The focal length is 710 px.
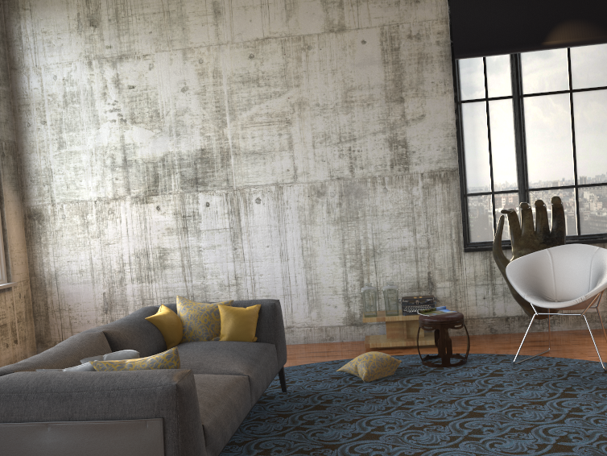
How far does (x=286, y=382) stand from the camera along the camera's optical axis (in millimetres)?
6456

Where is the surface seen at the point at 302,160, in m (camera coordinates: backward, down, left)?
(-8.18, -0.77, 0.02)

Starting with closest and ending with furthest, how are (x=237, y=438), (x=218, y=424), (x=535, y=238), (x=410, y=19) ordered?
(x=218, y=424) → (x=237, y=438) → (x=535, y=238) → (x=410, y=19)

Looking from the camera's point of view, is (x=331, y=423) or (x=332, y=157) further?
(x=332, y=157)

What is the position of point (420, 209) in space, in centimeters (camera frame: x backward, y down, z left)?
(-806, -20, -131)

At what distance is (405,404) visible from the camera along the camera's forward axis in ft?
18.1

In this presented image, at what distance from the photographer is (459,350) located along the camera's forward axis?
733cm

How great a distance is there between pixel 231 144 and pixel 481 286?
3.26 metres

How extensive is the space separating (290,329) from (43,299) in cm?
305

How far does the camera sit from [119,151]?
8.41 m

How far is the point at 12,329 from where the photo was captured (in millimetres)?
8103

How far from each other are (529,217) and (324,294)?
237 centimetres

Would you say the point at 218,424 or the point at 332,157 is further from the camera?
the point at 332,157

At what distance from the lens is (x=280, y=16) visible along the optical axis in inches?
321

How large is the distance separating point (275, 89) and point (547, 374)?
13.9 ft

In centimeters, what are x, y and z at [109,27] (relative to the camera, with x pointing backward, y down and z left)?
(-836, -235, 227)

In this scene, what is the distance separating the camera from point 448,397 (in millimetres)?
5597

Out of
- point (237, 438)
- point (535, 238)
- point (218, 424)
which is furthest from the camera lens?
point (535, 238)

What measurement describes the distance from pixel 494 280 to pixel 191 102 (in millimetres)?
4000

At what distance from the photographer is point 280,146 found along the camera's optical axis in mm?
8201

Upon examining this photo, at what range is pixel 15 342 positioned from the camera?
8.14 metres

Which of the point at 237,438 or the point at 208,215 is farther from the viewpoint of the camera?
the point at 208,215

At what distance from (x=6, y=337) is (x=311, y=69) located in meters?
4.61
